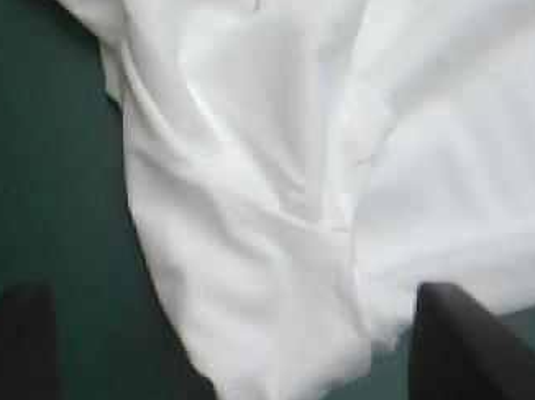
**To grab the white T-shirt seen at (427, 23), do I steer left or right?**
right

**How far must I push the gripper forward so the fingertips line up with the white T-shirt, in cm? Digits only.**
27.7

